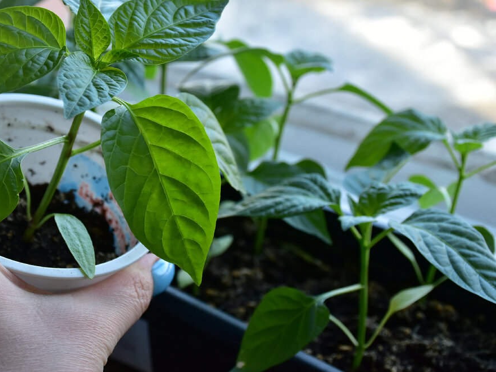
proximity winner the green leaf at 164,178 vs the seedling pot ... the green leaf
the spot at pixel 340,255 distance from lens ... 38.8 centimetres
depth of the plant stem at 55,176 ... 28.3 centimetres
the pepper seedling at 84,81 observed depth ... 24.0 centimetres
the spot at pixel 167,31 depth (from camera) ... 26.2 centimetres
direct distance the green leaf at 164,178–the pepper seedling at 84,81 ... 3.7 centimetres
